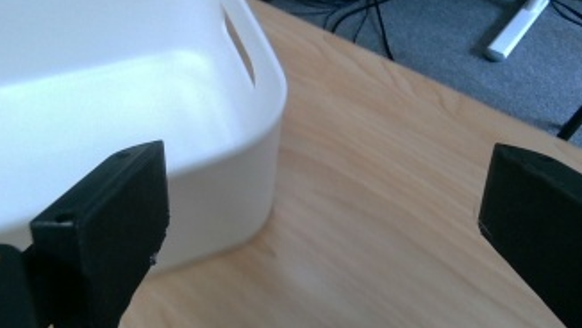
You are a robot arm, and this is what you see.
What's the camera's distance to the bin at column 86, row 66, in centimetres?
28.9 centimetres
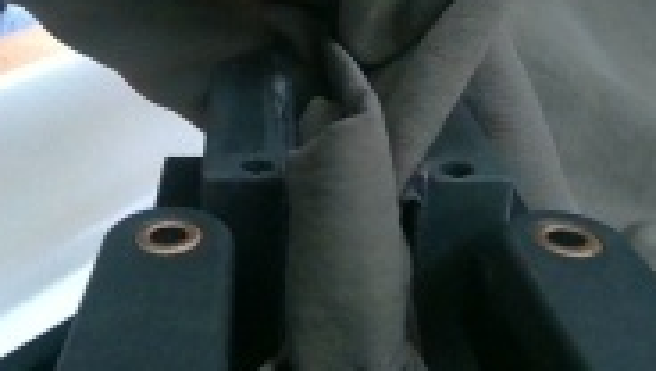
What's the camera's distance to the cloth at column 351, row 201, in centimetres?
7.6 centimetres
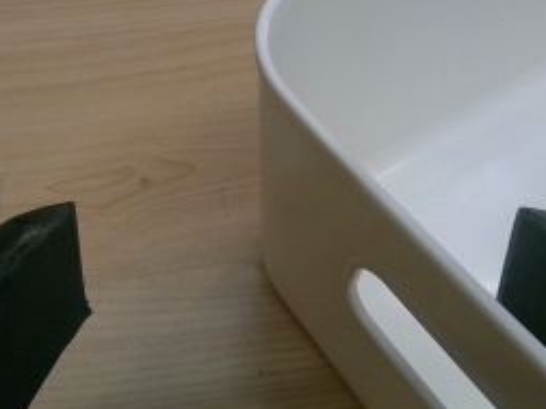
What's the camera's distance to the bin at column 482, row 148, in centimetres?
21.8 centimetres
